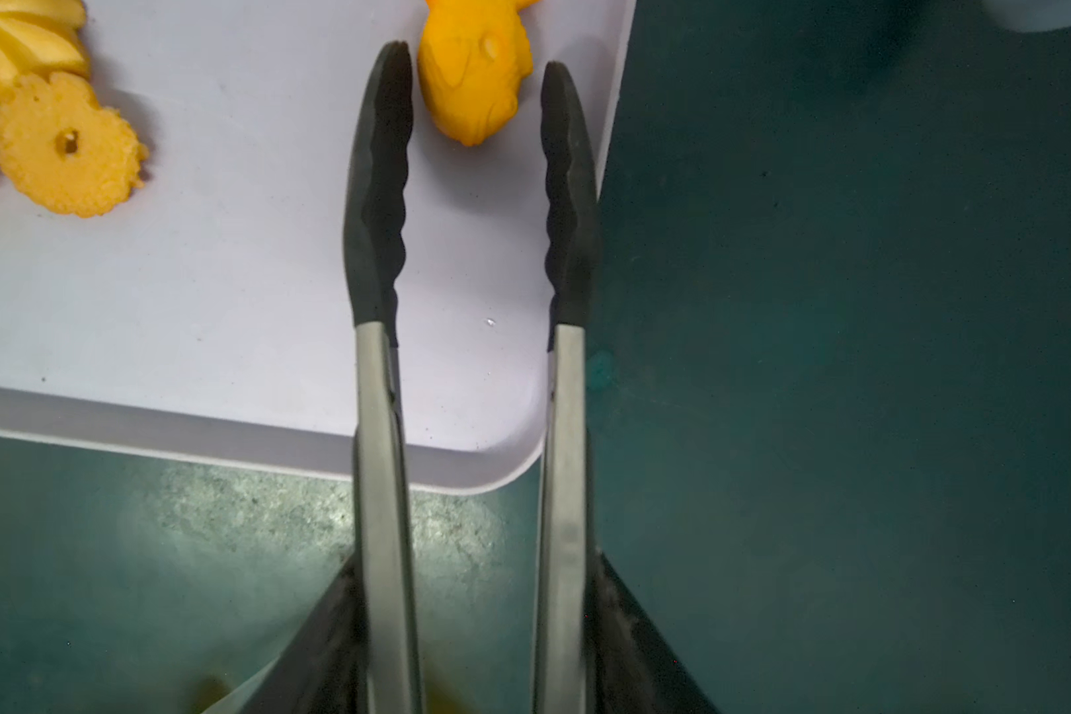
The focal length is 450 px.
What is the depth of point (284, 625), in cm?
18.7
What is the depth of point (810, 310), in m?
0.177
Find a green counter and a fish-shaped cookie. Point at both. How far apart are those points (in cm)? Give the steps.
Green counter: at (850, 353), depth: about 18.0 cm
Fish-shaped cookie: at (473, 59), depth: about 13.8 cm
Offset across the image: about 17.6 cm
Depth offset = 18.0 - 13.8 = 4.2 cm
Distance = sqrt(offset across the image^2 + depth offset^2) = sqrt(17.6^2 + 4.2^2) = 18.1 cm
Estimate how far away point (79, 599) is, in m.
0.182
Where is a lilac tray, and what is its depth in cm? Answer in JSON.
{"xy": [232, 298], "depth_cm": 16.5}
